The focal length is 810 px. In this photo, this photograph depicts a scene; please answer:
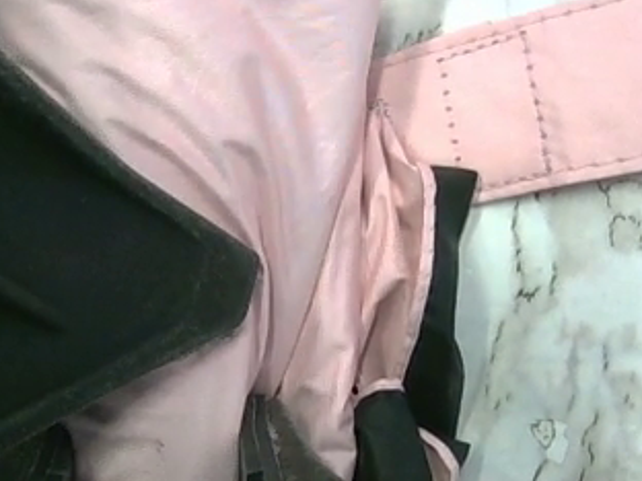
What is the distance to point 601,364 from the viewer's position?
0.467ft

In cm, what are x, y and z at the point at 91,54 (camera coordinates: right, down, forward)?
(-3.0, -2.4, 10.5)

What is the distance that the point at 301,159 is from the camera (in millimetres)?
117

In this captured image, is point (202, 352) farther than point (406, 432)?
No

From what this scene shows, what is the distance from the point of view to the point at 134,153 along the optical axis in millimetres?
106

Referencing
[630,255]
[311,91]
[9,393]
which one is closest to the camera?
[9,393]

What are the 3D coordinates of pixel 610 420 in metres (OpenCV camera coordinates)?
(0.048, 0.031, 0.141)

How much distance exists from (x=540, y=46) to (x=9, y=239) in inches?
3.83

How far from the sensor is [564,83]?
147 millimetres

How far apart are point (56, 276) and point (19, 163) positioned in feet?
0.049

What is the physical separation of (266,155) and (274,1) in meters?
0.021

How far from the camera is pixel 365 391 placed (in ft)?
0.439

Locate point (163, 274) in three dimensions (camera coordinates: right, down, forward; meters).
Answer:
(-0.021, 0.005, 0.107)

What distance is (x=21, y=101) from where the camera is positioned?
91mm

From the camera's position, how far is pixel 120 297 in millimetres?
105

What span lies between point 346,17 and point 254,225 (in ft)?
0.106

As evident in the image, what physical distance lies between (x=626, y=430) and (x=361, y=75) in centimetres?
7.4

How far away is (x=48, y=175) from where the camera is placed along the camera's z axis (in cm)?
9.9

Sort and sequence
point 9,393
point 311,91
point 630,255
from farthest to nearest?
point 630,255 > point 311,91 > point 9,393

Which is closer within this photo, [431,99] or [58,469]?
[58,469]

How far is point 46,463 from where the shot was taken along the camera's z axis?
0.104 m

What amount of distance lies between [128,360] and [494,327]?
0.070 meters

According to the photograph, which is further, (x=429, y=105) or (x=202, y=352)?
(x=429, y=105)
